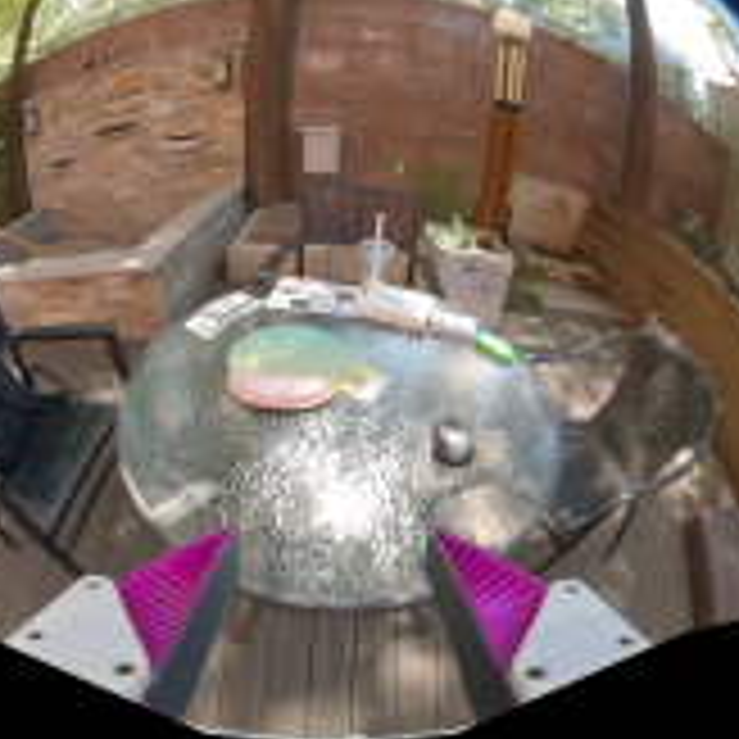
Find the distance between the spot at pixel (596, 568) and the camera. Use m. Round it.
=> About 1.13 m
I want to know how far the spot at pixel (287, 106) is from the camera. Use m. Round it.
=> About 2.94 m
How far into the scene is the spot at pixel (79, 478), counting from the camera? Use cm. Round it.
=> About 77 cm
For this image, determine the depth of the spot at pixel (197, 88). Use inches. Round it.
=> About 99 in
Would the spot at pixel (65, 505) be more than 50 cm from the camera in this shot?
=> Yep
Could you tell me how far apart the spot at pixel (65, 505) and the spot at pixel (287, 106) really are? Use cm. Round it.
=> About 351 cm
